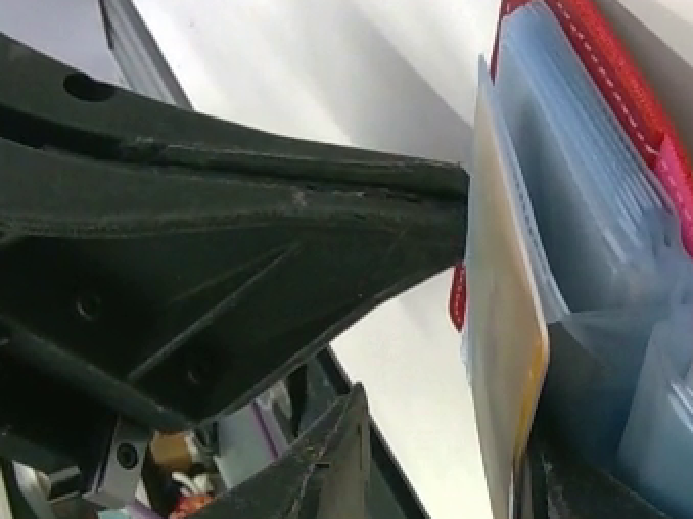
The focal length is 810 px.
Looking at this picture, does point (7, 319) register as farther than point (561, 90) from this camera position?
Yes

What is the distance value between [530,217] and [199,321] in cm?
7.8

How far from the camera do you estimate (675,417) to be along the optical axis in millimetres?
97

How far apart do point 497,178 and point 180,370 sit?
0.089 meters

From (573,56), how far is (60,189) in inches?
3.57

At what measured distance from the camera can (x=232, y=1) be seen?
325mm

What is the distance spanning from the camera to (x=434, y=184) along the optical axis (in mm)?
165

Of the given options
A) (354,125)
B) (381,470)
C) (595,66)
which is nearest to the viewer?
(595,66)

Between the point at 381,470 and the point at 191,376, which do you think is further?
the point at 381,470

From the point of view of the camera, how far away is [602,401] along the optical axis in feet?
0.381

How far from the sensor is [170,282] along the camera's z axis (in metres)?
0.171

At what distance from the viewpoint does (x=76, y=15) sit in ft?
2.159

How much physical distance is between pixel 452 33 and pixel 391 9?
29mm

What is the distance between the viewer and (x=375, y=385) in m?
0.300

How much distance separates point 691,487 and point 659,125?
49 millimetres

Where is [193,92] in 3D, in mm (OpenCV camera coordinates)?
(-79, -87, 446)

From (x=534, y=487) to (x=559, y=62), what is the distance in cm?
6.6

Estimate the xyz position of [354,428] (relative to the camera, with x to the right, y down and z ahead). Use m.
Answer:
(0.001, 0.027, 0.129)

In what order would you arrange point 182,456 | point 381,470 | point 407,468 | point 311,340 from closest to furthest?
point 311,340
point 407,468
point 381,470
point 182,456

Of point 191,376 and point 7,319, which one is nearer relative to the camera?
point 7,319

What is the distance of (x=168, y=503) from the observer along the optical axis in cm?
230.3

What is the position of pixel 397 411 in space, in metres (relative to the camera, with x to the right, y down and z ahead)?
(0.018, 0.054, 0.284)

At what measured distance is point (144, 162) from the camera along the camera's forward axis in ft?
0.533
